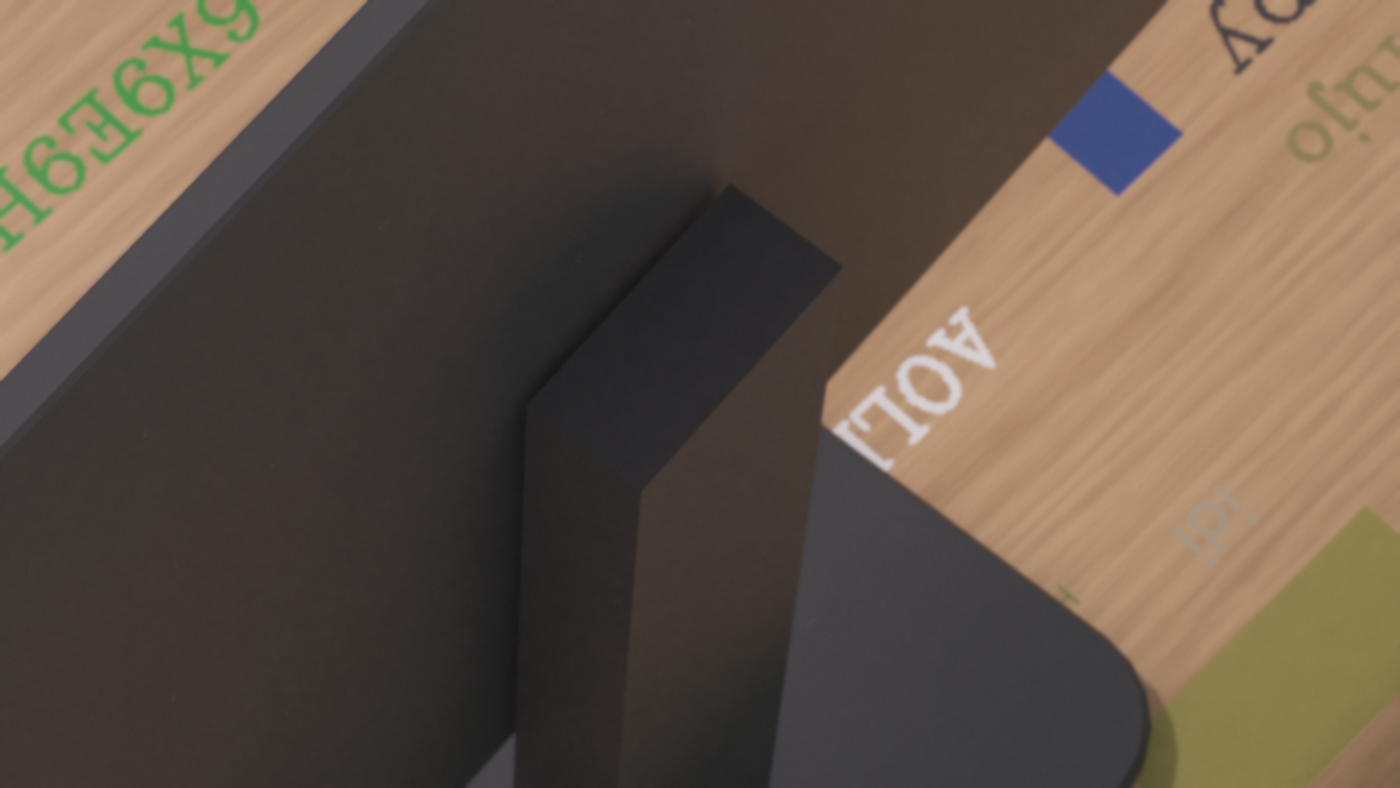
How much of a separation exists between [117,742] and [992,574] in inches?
15.20

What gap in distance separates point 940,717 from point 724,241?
0.277m

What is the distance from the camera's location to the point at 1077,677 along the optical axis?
128.3 cm

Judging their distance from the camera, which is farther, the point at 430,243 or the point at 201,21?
the point at 201,21

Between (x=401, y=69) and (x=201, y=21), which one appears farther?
(x=201, y=21)

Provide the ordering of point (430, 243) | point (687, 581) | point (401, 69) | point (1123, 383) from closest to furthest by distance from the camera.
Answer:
point (401, 69), point (430, 243), point (687, 581), point (1123, 383)

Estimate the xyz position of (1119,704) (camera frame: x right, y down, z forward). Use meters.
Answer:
(0.090, 0.067, 1.281)

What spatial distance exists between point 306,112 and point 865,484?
47.6cm

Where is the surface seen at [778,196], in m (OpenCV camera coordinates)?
(0.014, -0.035, 1.065)

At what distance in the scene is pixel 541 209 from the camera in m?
0.950

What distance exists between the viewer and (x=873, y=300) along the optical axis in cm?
117.3

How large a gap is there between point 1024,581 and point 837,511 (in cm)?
4.3

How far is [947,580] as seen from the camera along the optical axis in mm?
1291

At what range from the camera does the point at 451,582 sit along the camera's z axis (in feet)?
3.426

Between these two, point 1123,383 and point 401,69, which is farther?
point 1123,383

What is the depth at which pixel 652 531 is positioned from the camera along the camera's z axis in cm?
102.5

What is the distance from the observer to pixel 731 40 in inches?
38.55

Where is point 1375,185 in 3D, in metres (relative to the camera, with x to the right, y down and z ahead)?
(0.153, -0.047, 1.347)

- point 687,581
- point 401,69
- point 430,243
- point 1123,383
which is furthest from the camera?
point 1123,383

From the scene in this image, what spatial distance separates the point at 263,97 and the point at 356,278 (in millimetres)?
457

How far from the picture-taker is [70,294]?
1323mm

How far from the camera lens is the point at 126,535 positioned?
0.879 metres

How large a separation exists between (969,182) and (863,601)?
0.141 metres
